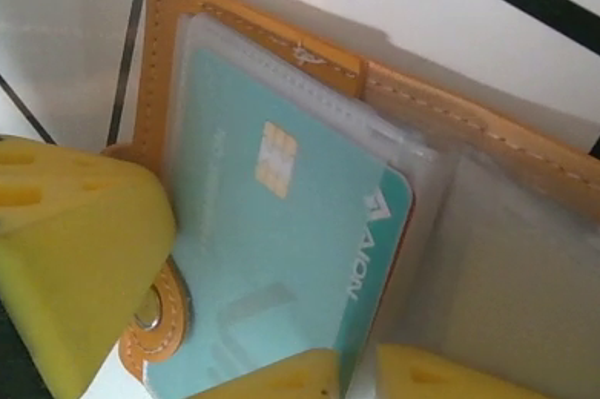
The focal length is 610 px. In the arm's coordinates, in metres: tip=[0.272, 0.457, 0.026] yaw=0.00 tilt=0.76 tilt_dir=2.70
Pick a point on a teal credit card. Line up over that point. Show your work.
Teal credit card: at (292, 215)
Going straight down, the gripper lands at: (363, 374)
Offset right in the picture: about -0.015 m
Offset up in the picture: about 0.023 m
Picture right, in the arm's axes = (cos(yaw), sin(yaw)) = (cos(0.00), sin(0.00)) = (1.000, 0.000)
Picture up, in the arm's axes = (-sin(yaw), cos(yaw)) = (0.000, 1.000)
Move = offset right * picture right + offset up * picture up = -0.015 * (1.000, 0.000) + 0.023 * (0.000, 1.000) = (-0.015, 0.023) m
New position = tip + move = (0.272, 0.457) + (-0.015, 0.023) = (0.257, 0.480) m
Distance to move = sqrt((-0.015)^2 + 0.023^2) = 0.027 m
Lined up before moving (within 0.02 m)? 0.027 >= 0.02, so no
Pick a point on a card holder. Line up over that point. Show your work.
Card holder: at (576, 281)
Going straight down, the gripper lands at: (363, 374)
Offset right in the picture: about 0.030 m
Offset up in the picture: about 0.021 m
Picture right, in the arm's axes = (cos(yaw), sin(yaw)) = (cos(0.00), sin(0.00)) = (1.000, 0.000)
Picture up, in the arm's axes = (-sin(yaw), cos(yaw)) = (0.000, 1.000)
Move = offset right * picture right + offset up * picture up = 0.030 * (1.000, 0.000) + 0.021 * (0.000, 1.000) = (0.030, 0.021) m
New position = tip + move = (0.272, 0.457) + (0.030, 0.021) = (0.302, 0.478) m
Distance to move = sqrt(0.030^2 + 0.021^2) = 0.037 m
Lined up before moving (within 0.02 m)? 0.037 >= 0.02, so no
